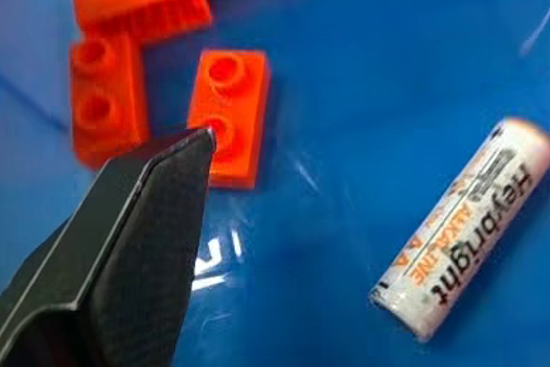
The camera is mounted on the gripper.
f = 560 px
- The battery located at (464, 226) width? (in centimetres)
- 1.5 cm.
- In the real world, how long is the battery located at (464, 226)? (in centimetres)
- 5.2 cm.
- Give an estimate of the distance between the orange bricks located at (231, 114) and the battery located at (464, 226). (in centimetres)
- 5.9 cm.
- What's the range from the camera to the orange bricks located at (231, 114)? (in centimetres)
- 13.4 cm.
